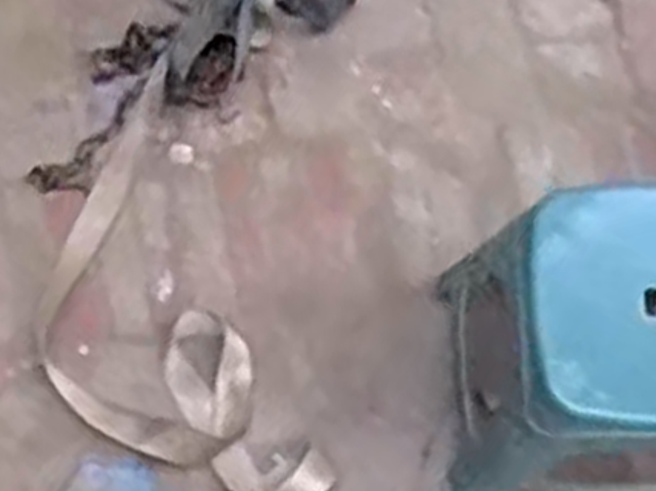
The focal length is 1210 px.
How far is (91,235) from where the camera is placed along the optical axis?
59.74 inches

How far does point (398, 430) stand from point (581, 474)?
214mm

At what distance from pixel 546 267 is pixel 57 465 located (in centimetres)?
63.7

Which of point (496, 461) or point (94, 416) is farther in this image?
point (94, 416)

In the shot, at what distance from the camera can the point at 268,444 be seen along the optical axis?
1.442 m

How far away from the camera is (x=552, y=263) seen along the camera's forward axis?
1.196 metres

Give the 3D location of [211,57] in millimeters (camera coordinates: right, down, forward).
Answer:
(-154, -242, 1580)

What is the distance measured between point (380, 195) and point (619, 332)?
48.6 cm

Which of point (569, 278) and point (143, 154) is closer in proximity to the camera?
point (569, 278)

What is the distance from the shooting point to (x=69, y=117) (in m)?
1.587

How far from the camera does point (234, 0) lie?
1.576 metres

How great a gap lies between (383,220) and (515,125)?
0.698 ft

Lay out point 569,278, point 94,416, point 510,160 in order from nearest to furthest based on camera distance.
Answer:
point 569,278, point 94,416, point 510,160

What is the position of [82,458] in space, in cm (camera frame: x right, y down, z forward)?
(-30.1, 26.1, 144.7)

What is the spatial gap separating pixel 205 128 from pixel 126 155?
0.358ft

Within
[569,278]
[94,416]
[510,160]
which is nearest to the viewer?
[569,278]

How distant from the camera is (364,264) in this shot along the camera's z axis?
61.56 inches

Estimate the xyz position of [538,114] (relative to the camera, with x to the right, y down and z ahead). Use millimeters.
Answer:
(265, -167, 1637)

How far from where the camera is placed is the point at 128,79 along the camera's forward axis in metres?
1.608

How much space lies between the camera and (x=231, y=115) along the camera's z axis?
63.32 inches

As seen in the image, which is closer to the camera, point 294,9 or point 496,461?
point 496,461

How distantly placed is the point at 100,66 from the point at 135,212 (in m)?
0.213

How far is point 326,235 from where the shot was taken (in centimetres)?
157.6
